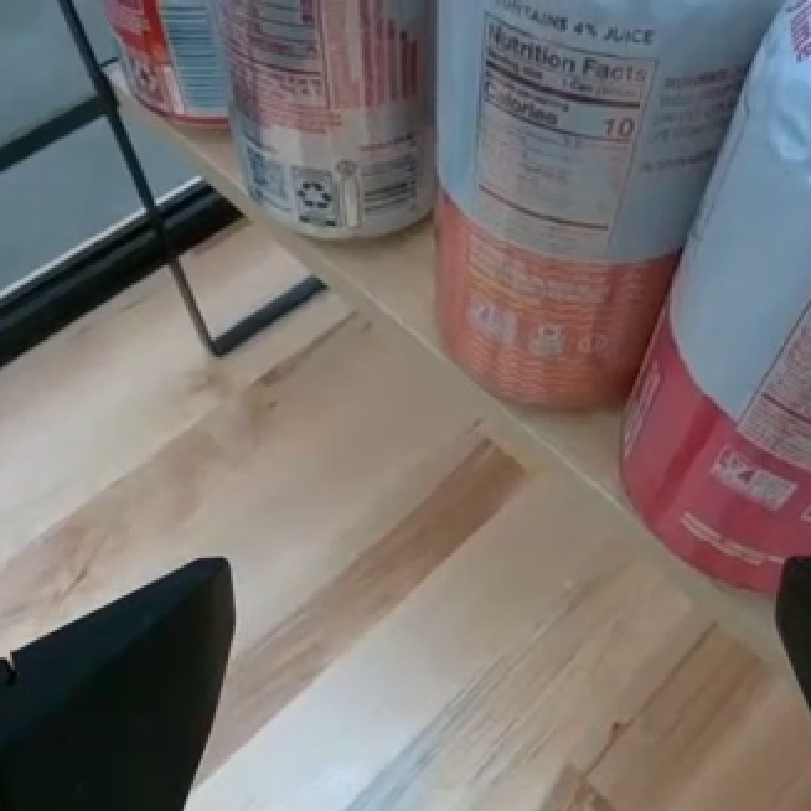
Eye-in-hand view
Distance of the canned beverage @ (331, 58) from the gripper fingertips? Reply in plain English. The separation between the fingertips and the canned beverage @ (331, 58) measures 0.134 metres.
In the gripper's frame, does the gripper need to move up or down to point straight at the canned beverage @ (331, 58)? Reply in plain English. In the gripper's frame, pointing straight at the canned beverage @ (331, 58) requires the gripper to move up.
